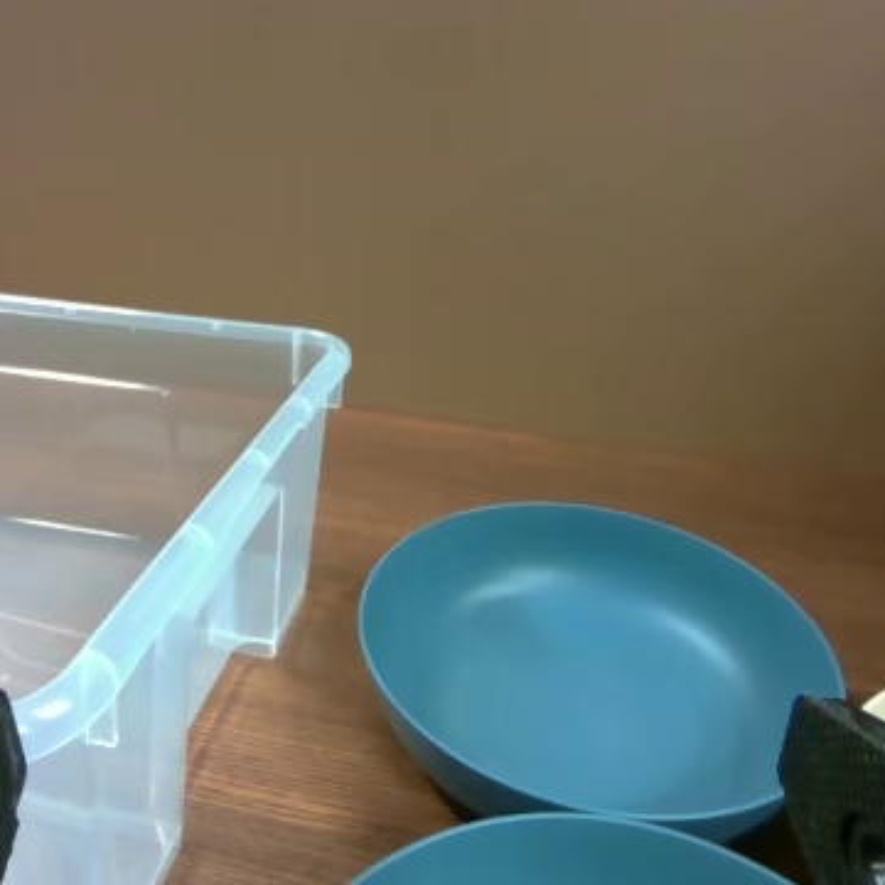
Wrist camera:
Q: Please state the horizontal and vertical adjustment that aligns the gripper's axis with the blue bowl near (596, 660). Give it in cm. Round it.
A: 8 centimeters to the right and 19 centimeters down.
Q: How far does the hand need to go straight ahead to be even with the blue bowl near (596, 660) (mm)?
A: 242 millimeters.
